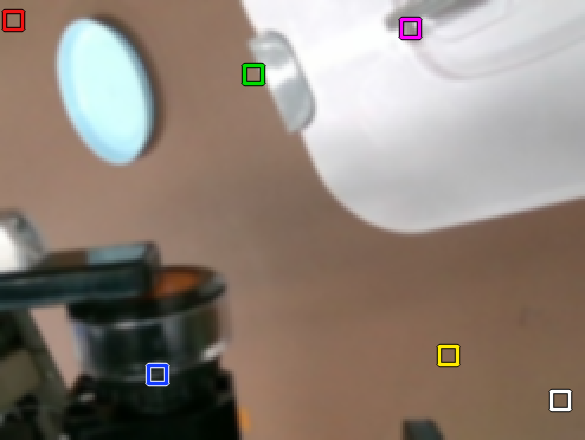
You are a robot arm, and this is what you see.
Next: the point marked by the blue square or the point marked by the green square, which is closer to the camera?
That would be the point marked by the blue square.
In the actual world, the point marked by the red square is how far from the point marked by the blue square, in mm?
Close to 839 mm.
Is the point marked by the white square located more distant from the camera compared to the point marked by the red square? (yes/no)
No
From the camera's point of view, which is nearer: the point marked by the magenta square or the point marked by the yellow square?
The point marked by the magenta square.
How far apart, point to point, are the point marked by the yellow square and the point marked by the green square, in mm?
About 334 mm, straight-line.
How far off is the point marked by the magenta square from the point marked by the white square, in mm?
Estimated: 370 mm.
